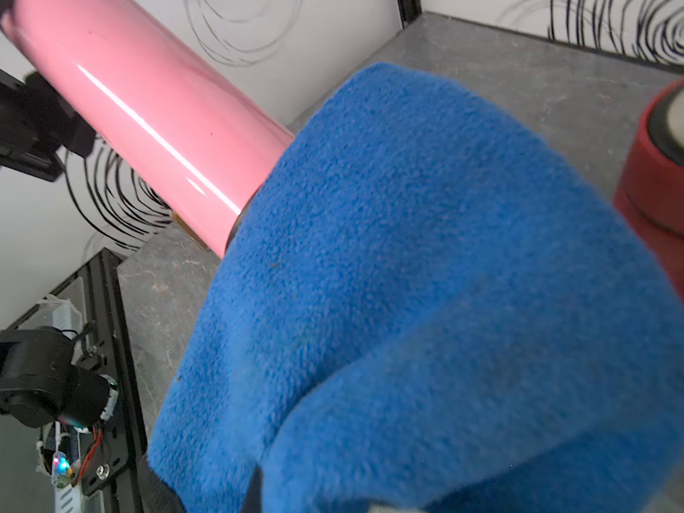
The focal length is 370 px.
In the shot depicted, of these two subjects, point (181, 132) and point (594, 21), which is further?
point (594, 21)

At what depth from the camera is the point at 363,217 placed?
9.0cm

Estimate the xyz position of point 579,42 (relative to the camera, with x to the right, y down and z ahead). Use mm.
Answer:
(314, -268, 551)

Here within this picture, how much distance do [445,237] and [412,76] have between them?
1.48 inches

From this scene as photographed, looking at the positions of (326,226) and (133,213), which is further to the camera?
(133,213)

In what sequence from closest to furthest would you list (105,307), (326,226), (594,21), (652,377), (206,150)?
(652,377)
(326,226)
(206,150)
(594,21)
(105,307)

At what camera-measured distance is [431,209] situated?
85 millimetres

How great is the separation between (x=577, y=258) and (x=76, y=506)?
55.0cm

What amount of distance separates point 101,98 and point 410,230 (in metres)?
0.159

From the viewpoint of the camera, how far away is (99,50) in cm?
16.0

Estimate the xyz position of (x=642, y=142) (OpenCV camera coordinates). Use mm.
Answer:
(118, -42, 166)

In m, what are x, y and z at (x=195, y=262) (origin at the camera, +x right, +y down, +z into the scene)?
(-0.233, 0.010, 0.553)

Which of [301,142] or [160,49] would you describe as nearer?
[301,142]

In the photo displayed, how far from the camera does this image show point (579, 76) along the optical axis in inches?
19.55

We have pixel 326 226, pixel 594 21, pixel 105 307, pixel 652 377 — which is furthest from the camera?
pixel 105 307

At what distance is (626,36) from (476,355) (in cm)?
60.2

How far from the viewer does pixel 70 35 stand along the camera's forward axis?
6.42 inches

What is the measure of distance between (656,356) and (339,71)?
0.760 metres

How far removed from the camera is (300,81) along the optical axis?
70.7 cm

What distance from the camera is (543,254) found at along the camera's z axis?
7.6 centimetres

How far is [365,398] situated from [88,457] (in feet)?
1.668

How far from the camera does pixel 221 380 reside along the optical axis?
11.3 cm

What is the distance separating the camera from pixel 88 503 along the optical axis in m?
0.388
